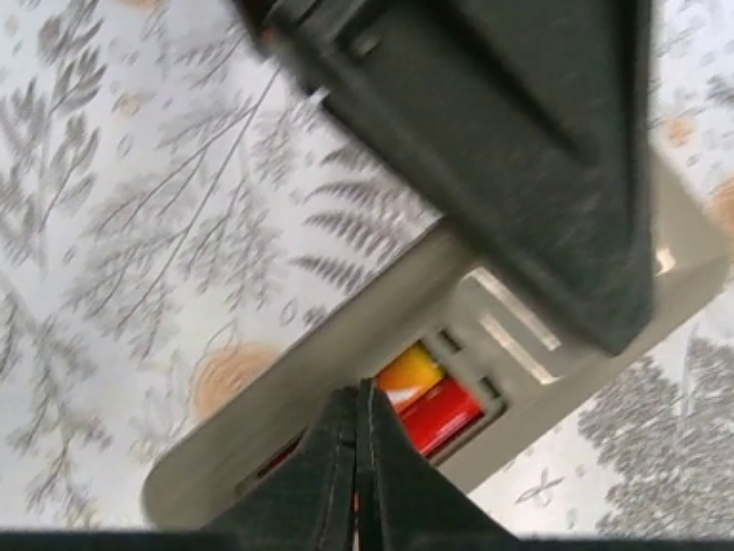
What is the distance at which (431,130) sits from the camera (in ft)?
0.42

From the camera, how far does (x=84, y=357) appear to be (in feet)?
0.89

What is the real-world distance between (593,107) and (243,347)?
0.18 meters

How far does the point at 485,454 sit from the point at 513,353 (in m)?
0.02

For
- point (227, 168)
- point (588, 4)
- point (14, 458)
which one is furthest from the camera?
point (227, 168)

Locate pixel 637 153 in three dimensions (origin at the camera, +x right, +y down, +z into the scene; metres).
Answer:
(0.048, -0.021, 0.133)

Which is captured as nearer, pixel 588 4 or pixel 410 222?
pixel 588 4

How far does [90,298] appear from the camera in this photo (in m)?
0.28

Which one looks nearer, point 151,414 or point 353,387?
point 353,387

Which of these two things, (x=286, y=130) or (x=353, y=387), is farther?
(x=286, y=130)

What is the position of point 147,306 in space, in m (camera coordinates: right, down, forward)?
(-0.082, 0.012, 0.280)

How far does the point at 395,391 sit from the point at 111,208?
17.7 centimetres

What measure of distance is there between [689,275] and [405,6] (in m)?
0.07

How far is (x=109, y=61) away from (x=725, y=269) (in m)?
0.24

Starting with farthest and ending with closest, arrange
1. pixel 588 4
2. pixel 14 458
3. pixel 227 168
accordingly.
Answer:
1. pixel 227 168
2. pixel 14 458
3. pixel 588 4

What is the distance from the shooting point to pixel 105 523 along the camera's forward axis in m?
0.26

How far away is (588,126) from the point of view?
0.431 ft

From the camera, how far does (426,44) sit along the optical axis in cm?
12.7

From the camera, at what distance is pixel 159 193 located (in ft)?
0.95

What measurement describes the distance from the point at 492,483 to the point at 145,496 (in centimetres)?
17.4

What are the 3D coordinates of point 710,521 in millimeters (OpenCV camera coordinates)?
(144, 103, 309)

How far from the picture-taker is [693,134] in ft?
1.12

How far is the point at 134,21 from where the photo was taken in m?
0.30
